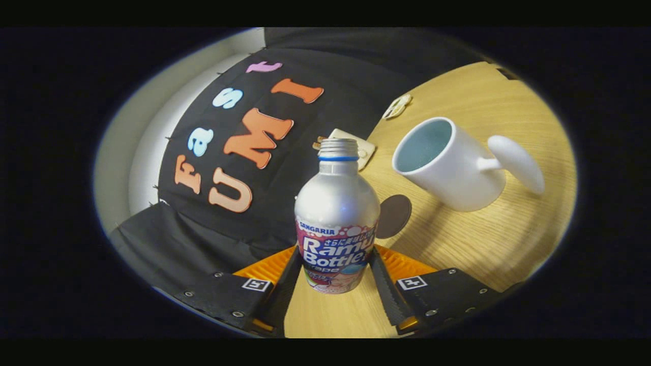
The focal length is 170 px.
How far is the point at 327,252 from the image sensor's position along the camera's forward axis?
109mm

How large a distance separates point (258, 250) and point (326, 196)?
4.039 ft

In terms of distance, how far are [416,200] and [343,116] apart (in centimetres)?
78.0

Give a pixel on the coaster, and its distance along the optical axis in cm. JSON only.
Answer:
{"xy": [393, 216], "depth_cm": 27.1}

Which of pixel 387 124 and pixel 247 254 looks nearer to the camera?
pixel 387 124

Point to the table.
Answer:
[489, 239]

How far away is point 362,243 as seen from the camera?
0.112 m

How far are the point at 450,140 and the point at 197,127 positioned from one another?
1280mm

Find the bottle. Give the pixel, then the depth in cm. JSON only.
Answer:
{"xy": [336, 218], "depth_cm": 10.0}

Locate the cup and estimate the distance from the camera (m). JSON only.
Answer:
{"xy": [447, 162], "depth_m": 0.103}

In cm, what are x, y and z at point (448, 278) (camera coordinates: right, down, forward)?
(6.8, 5.8, 6.3)

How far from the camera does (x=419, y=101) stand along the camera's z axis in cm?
35.0

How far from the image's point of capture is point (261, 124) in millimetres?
830

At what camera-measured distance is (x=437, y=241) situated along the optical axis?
0.156 metres

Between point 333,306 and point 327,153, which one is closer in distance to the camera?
point 327,153

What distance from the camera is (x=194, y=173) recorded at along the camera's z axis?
2.926 feet

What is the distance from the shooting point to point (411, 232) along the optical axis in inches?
8.22

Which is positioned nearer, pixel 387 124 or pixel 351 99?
pixel 387 124

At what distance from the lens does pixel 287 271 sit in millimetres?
99

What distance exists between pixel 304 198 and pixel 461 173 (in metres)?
0.126

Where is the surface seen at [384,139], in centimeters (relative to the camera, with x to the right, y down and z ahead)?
(17.6, -18.4, 49.0)
